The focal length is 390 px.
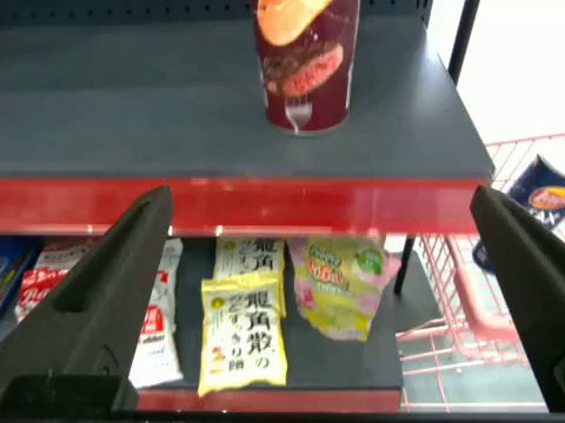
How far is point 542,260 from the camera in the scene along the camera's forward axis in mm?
90

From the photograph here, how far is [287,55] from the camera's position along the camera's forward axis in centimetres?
24.9

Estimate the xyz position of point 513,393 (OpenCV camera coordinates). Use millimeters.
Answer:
(609, 480, 998)

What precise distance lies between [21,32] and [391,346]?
66.3cm

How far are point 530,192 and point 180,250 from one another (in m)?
0.570

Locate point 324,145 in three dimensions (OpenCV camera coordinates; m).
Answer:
(0.030, -0.048, 0.277)

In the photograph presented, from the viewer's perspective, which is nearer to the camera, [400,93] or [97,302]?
[97,302]

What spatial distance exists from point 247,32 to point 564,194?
0.419 metres

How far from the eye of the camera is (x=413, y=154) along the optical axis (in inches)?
10.40

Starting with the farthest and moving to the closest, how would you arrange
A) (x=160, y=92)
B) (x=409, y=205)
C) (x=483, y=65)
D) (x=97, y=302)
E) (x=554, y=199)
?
(x=483, y=65)
(x=554, y=199)
(x=160, y=92)
(x=409, y=205)
(x=97, y=302)

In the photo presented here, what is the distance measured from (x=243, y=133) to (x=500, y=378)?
1.088 m

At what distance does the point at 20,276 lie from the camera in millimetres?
717

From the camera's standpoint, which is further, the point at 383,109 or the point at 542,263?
the point at 383,109

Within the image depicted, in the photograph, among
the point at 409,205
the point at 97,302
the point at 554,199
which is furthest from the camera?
the point at 554,199

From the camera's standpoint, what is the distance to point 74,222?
276 millimetres

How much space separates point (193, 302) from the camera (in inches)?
25.92

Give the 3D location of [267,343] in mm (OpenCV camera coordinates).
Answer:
(-22, 199, 578)

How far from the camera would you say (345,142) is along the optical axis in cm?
27.7

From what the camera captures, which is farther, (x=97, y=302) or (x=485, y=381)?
(x=485, y=381)

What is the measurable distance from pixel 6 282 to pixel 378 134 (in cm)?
72.6

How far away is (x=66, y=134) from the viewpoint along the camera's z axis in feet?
1.009

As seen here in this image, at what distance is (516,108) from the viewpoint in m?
1.972

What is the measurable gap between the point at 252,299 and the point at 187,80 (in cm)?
37.8
